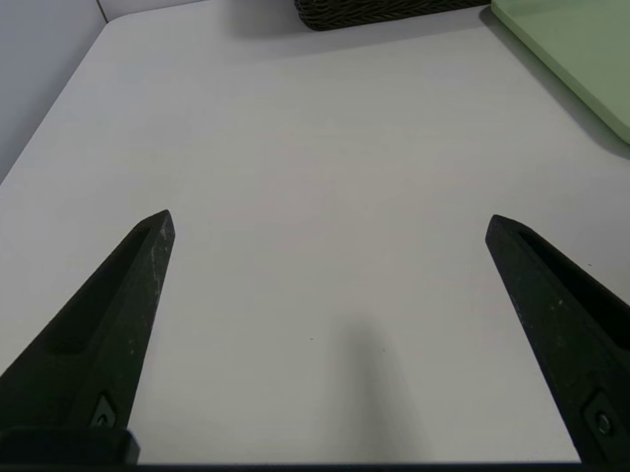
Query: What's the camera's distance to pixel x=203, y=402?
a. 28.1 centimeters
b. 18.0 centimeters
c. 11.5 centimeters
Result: b
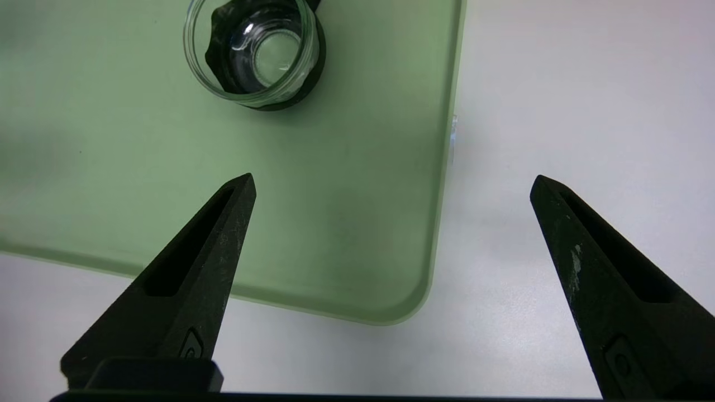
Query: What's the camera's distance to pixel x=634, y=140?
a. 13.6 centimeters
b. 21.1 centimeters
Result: b
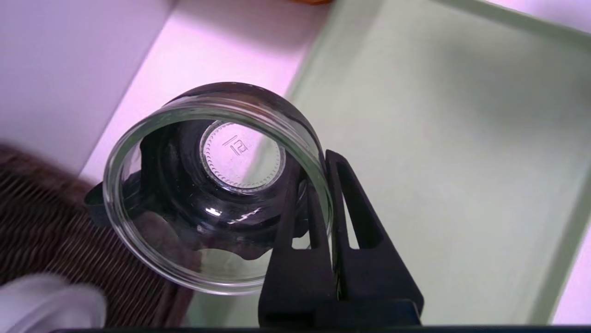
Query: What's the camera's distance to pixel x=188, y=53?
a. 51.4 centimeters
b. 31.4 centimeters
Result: b
